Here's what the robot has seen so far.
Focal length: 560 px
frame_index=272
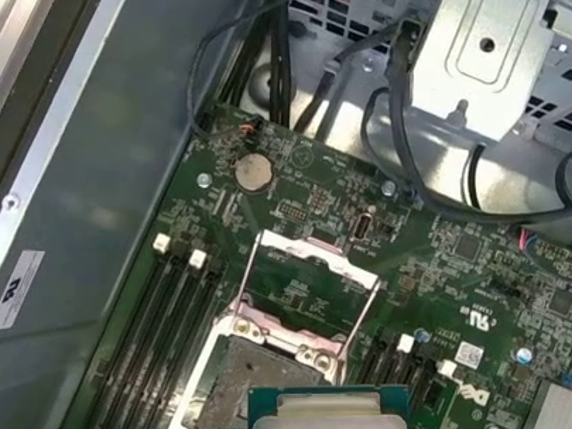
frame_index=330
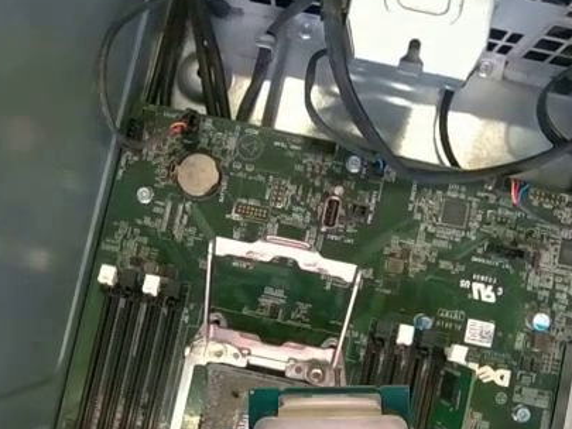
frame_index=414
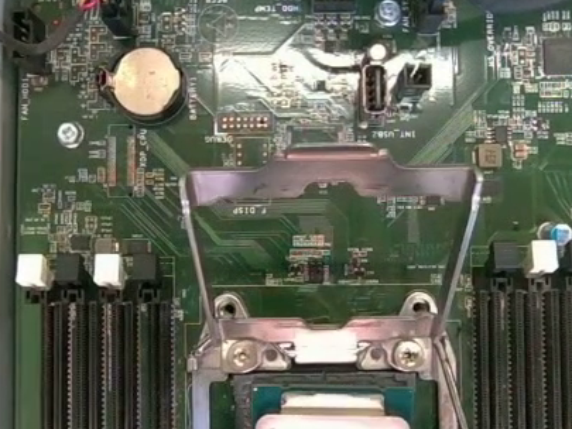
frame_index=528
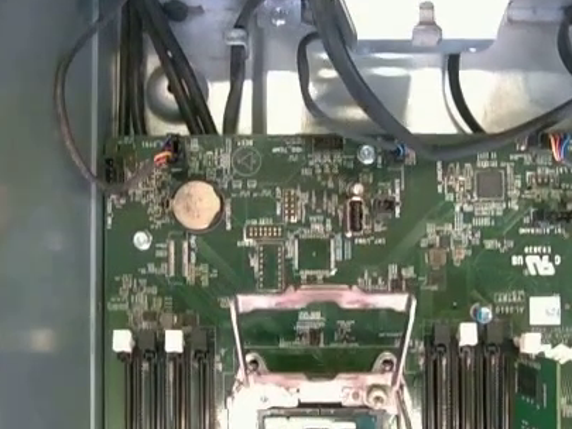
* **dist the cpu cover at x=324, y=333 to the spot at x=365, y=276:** 30 millimeters
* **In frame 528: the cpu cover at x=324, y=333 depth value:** 232 millimeters
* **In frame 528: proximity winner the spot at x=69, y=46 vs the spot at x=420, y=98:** the spot at x=69, y=46
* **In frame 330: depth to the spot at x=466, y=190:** 267 millimeters
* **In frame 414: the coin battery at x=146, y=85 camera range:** 162 millimeters
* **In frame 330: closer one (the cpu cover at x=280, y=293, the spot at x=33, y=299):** the spot at x=33, y=299
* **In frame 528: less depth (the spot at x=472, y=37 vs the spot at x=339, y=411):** the spot at x=472, y=37
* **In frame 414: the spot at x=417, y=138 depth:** 165 millimeters
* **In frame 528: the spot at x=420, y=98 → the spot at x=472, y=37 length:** 94 millimeters
